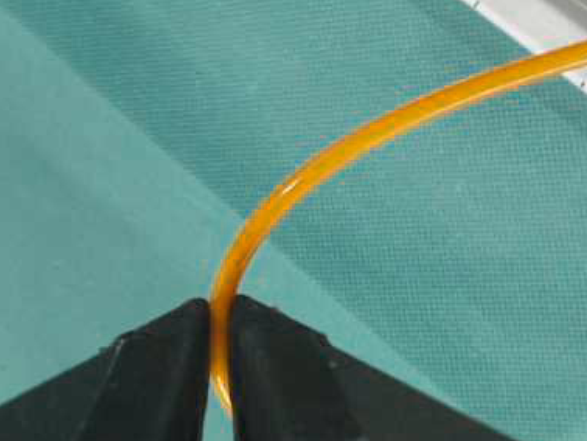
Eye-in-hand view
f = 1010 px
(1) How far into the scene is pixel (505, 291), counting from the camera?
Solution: Around 11.1 in.
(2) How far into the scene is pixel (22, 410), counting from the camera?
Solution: Around 3.5 in.
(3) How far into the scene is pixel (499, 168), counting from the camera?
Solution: Around 10.9 in.
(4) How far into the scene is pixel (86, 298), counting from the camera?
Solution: Around 12.8 in.
